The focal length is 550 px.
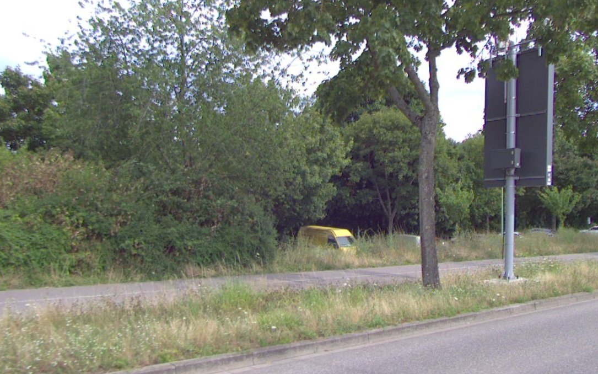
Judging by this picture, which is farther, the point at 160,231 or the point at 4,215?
the point at 160,231

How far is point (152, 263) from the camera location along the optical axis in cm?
1275

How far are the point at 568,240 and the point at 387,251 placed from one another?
43.2 ft

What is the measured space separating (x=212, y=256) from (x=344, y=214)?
3278cm

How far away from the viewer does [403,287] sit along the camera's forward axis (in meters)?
10.7

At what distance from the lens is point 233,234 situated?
14.7m

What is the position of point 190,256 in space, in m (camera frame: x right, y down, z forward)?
(-2.74, 1.69, 13.60)

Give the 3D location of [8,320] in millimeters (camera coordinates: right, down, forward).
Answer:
(-3658, 1615, 6661)

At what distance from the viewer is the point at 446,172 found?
41654 millimetres

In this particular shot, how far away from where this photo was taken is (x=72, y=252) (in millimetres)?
11835

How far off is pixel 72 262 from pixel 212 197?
189 inches

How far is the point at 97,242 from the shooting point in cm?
1224

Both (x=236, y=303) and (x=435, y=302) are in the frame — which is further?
(x=435, y=302)

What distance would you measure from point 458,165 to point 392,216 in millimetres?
10188

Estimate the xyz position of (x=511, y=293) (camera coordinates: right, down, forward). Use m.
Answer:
(4.12, 2.00, 10.70)

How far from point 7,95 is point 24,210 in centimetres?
1396

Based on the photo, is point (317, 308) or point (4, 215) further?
point (4, 215)

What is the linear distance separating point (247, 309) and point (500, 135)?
8892 millimetres

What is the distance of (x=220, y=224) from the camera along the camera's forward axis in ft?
48.6

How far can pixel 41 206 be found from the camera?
11880 mm

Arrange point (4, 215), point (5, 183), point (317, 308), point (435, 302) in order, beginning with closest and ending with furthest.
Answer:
point (317, 308) < point (435, 302) < point (4, 215) < point (5, 183)

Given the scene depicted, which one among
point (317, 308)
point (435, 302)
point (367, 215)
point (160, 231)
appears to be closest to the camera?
point (317, 308)

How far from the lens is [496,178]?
46.1ft
